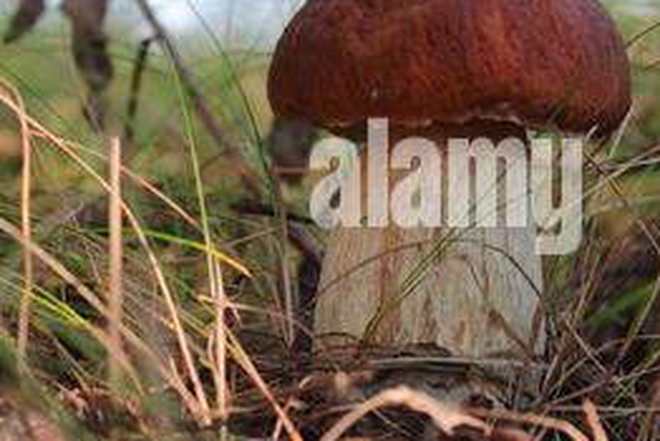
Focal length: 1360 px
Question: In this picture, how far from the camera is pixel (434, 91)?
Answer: About 376 millimeters

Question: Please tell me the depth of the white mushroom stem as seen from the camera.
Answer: About 413 millimeters

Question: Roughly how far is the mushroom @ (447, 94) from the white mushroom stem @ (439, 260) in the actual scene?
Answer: About 60 millimeters

